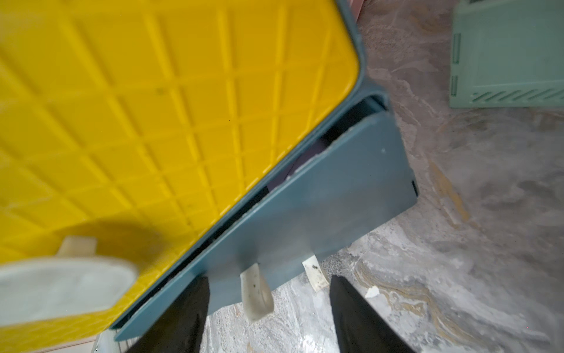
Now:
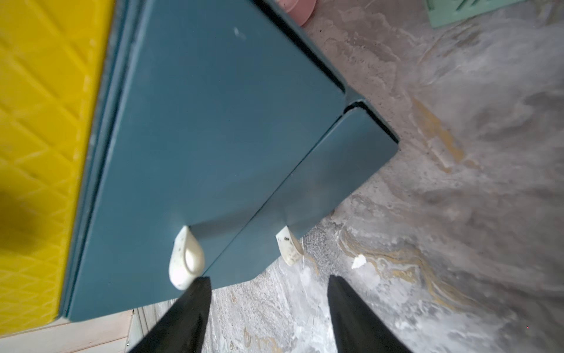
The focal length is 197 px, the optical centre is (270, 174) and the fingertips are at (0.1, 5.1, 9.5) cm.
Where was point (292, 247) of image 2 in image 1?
[320, 275]
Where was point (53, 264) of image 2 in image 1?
[144, 285]
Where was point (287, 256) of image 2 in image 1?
[315, 283]
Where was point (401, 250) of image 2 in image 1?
[411, 287]
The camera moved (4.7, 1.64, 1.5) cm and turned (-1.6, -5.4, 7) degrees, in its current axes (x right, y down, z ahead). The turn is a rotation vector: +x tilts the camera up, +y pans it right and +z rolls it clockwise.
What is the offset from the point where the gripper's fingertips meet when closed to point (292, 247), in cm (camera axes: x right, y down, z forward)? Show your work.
In image 1: (320, 275)
Lens distortion: small
Corrected for the turn = (320, 275) rotated by (1.6, 5.4, -7) degrees = (351, 263)
Disparity in x = 351 - 292 = 59 px
Pixels from centre = 351 - 270 = 81 px
Depth = (focal length * move right - pixels from centre * move ahead) / disparity = (197 * 4.7 - 81 * 1.5) / 59 = (925.9 - 121.5) / 59 = 804.4 / 59 = 13.6 cm
Right of the camera ~ 1.5 cm
Down from the camera ~ 4.7 cm
Offset = (right, down, depth) - fingertips = (1.5, 4.7, 13.6) - (0.1, 5.1, 9.5) = (1.4, -0.4, 4.1) cm
Is that point where the fingertips would close? no
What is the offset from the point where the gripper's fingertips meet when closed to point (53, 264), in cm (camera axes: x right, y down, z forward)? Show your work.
In image 1: (144, 285)
Lens distortion: small
Corrected for the turn = (144, 285) rotated by (1.6, 5.4, -7) degrees = (183, 285)
Disparity in x = 183 - 53 = 130 px
Pixels from centre = 183 - 270 = -87 px
Depth = (focal length * move right - pixels from centre * move ahead) / disparity = (197 * 4.7 - (-87) * 1.5) / 130 = (925.9 - (-130.5)) / 130 = 1056.4 / 130 = 8.1 cm
Right of the camera ~ -8.9 cm
Down from the camera ~ 3.5 cm
Offset = (right, down, depth) - fingertips = (-8.9, 3.5, 8.1) - (0.1, 5.1, 9.5) = (-9.0, -1.6, -1.4) cm
Is that point where the fingertips would close? no
